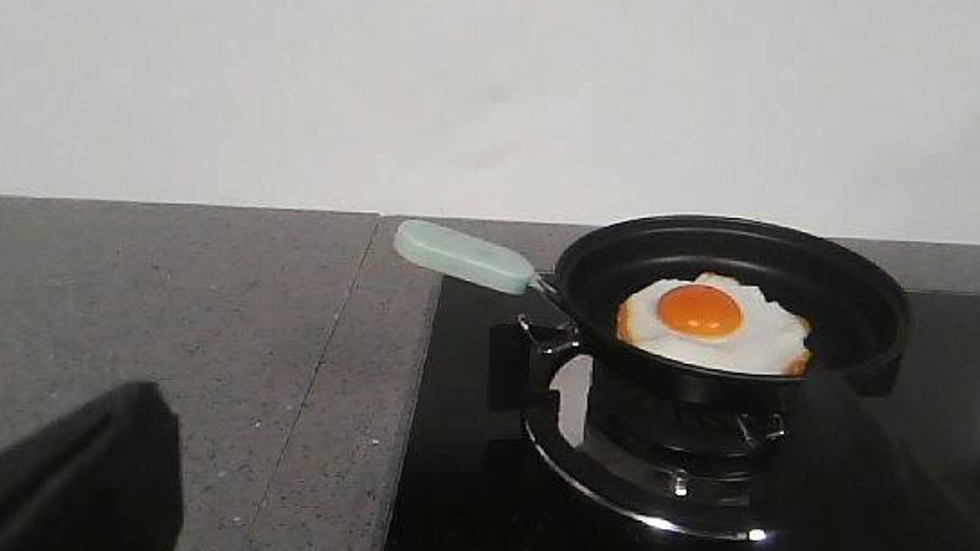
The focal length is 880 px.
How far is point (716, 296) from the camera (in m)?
0.429
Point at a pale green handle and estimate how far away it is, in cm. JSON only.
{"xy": [431, 245], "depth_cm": 38.7}
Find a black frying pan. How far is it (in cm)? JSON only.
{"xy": [856, 308], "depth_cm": 43.9}
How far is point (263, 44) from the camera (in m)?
0.653
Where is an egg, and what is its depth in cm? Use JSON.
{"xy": [712, 321], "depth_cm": 41.4}
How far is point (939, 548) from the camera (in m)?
0.077
